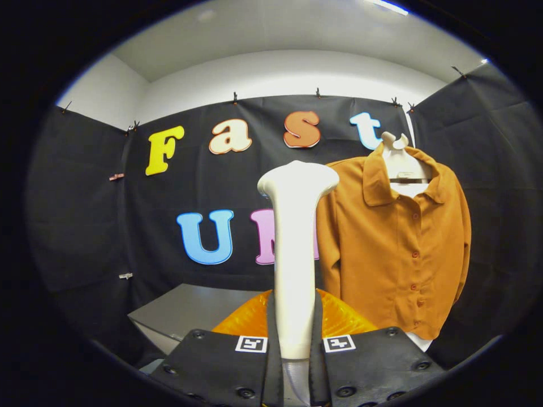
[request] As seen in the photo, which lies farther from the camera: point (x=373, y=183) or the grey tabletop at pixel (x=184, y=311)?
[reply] The grey tabletop at pixel (x=184, y=311).
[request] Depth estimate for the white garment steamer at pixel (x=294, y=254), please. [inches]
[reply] About 4.6 in.
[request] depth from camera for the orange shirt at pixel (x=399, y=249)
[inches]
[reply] About 12.2 in.
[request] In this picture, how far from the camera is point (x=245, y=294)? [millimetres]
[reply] About 508 mm.
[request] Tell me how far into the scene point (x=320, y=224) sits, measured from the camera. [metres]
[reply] About 0.366 m.
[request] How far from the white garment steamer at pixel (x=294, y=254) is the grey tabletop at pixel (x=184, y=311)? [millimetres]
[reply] About 486 mm.
